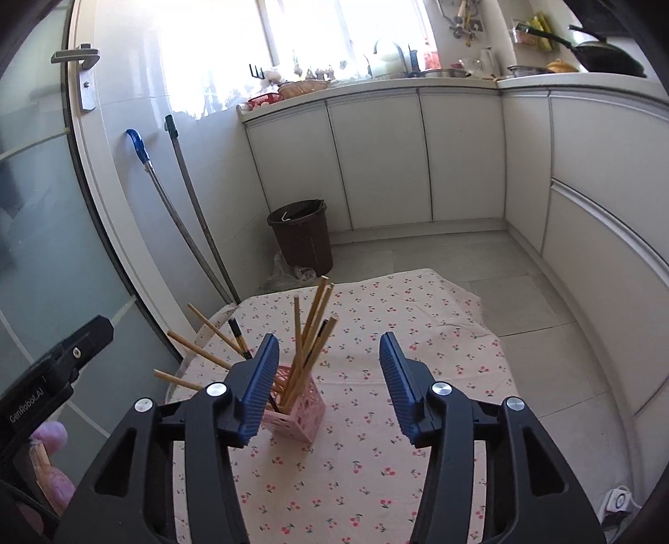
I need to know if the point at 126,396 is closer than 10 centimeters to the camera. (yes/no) no
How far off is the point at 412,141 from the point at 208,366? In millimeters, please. 1117
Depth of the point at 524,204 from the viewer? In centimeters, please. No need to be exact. 85
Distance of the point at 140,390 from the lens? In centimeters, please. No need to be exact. 38
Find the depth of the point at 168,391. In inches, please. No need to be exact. 17
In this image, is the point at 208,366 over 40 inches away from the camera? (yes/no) no
